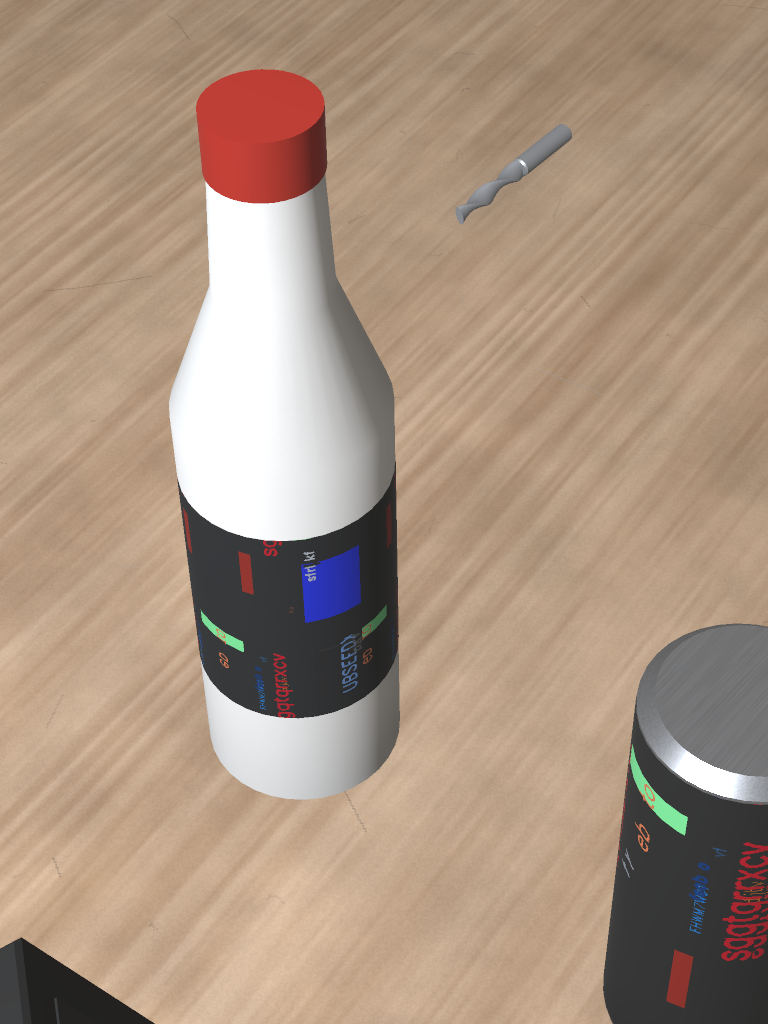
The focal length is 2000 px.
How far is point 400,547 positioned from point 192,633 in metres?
0.078

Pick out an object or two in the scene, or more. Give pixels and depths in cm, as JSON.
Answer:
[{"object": "bottle", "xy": [285, 462], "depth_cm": 51.0}]

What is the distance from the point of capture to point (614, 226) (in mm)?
805

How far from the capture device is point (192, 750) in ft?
2.049

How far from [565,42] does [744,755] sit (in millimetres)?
519

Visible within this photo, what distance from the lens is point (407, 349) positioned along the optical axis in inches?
29.71

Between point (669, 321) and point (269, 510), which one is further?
point (669, 321)

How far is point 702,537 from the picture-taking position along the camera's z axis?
26.94 inches

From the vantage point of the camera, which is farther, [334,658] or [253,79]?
[334,658]

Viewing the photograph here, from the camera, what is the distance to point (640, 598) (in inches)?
26.20

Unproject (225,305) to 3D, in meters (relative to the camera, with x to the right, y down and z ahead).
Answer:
(-0.039, -0.051, 0.495)

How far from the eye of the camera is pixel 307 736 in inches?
23.17

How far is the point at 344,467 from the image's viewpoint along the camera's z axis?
0.516 m

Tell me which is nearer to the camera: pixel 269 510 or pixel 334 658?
pixel 269 510

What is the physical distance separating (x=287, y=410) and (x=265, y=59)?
428 mm

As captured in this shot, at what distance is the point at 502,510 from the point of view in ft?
2.280

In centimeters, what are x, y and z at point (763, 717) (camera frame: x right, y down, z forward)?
(8.7, 4.7, 46.1)

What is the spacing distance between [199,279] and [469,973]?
326 millimetres
